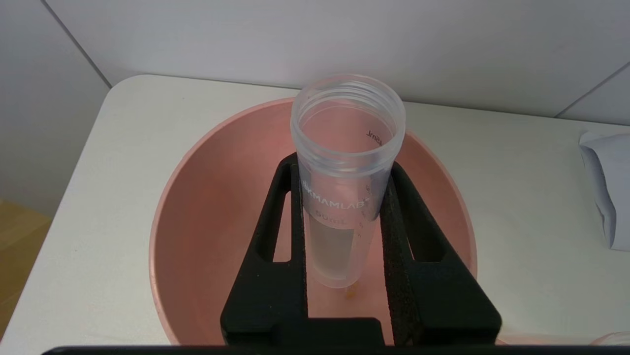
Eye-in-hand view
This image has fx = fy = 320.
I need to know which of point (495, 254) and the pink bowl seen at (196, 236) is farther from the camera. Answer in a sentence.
Depth comparison of point (495, 254) and the pink bowl seen at (196, 236): the farther is point (495, 254).
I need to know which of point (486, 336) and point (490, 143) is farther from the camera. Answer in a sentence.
Depth comparison of point (486, 336) and point (490, 143): the farther is point (490, 143).
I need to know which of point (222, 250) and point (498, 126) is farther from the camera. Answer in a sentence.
Depth comparison of point (222, 250) and point (498, 126): the farther is point (498, 126).
